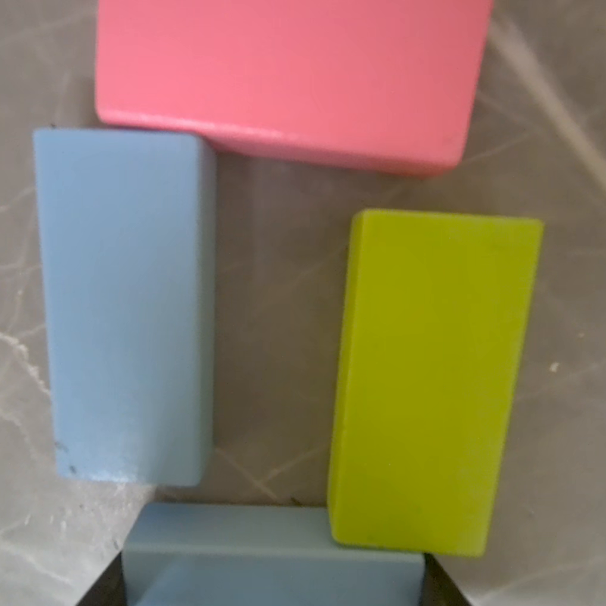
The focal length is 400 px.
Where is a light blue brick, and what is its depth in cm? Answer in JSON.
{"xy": [238, 530], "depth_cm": 8.4}
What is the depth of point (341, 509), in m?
0.078
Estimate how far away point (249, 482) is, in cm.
9.2
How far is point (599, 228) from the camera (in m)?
0.078
